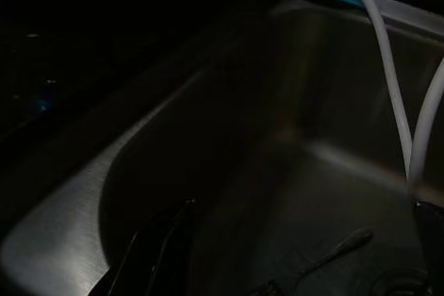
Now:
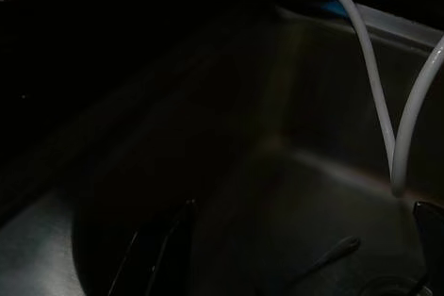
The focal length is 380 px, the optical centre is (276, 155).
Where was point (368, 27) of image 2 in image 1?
[384, 18]
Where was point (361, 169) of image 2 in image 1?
[374, 161]
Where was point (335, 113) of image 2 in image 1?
[348, 105]
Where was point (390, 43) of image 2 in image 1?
[406, 34]
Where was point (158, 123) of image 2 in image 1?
[177, 111]
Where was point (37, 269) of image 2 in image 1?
[65, 252]
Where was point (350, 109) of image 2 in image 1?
[364, 101]
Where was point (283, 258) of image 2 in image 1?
[296, 249]
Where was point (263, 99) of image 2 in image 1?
[277, 90]
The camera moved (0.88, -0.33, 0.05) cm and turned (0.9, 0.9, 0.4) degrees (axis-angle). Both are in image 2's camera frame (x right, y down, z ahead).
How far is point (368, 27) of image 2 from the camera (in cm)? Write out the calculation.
Match in image 1: (384, 18)
Lens distortion: small
Without the rotation = (384, 18) rotated by (-0.9, -0.9, -0.4) degrees = (376, 25)
Disparity in x = 376 - 368 = 8 px, too small to triangulate
Depth ≈ 39.1 cm
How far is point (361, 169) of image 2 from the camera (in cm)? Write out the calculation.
Match in image 1: (374, 161)
Lens distortion: small
Without the rotation = (374, 161) rotated by (-0.9, -0.9, -0.4) degrees = (368, 166)
Disparity in x = 368 - 361 = 7 px, too small to triangulate
Depth ≈ 47.8 cm
